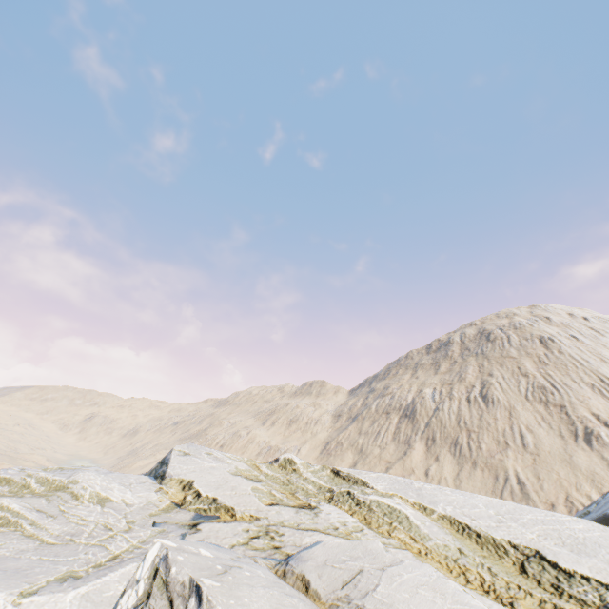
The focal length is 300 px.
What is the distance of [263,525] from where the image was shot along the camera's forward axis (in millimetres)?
9938

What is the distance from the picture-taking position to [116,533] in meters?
8.62

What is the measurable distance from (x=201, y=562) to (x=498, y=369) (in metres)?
67.9

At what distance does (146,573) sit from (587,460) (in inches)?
1937

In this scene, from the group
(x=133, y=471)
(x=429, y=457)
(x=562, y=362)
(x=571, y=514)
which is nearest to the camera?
(x=571, y=514)

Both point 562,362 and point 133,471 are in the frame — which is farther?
point 133,471

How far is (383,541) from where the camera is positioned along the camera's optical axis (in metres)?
9.88

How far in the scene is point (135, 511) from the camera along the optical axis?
10180 mm

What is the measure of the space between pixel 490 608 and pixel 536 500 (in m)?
35.1

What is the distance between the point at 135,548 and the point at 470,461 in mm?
45865

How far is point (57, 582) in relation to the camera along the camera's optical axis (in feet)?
20.2

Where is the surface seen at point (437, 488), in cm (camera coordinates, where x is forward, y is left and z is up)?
(1374, -599, -831)

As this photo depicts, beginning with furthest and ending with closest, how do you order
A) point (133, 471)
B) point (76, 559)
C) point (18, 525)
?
1. point (133, 471)
2. point (18, 525)
3. point (76, 559)

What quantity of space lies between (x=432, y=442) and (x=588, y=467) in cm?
1883

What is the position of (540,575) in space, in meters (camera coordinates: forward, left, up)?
(9.77, -7.55, -8.68)

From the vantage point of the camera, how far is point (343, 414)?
77938 millimetres

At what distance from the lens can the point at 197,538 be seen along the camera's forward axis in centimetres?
902

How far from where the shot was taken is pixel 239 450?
221 feet

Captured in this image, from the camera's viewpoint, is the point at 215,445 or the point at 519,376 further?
the point at 215,445

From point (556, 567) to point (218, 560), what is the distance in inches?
439

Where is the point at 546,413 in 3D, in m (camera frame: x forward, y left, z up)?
(45.19, -35.94, -16.17)

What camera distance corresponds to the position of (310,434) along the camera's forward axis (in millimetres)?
72125

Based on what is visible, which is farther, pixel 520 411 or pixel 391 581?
pixel 520 411
